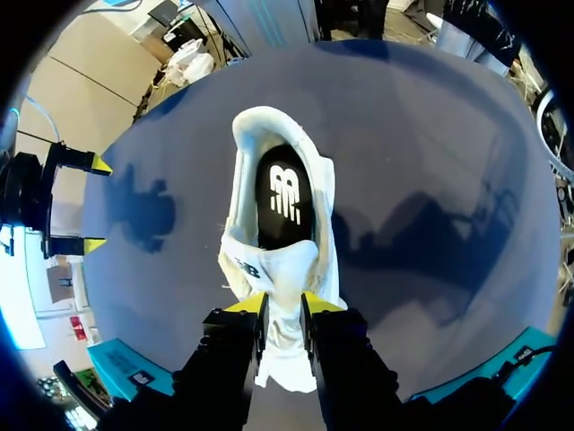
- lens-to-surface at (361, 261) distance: 19.9 cm
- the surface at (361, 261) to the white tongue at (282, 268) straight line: 12.5 cm
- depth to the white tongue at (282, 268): 11.2 cm
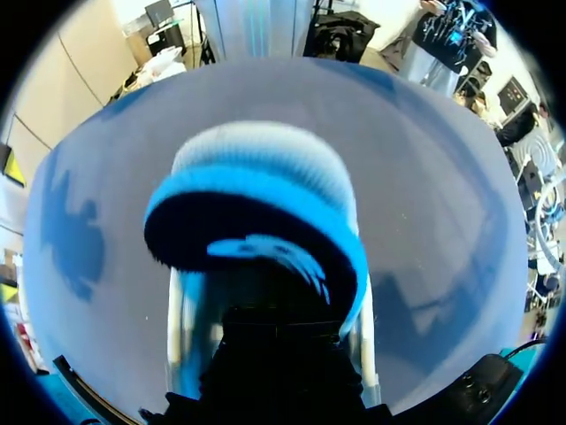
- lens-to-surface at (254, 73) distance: 20.6 cm
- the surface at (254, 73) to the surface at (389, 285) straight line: 30.4 cm
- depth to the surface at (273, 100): 18.8 cm
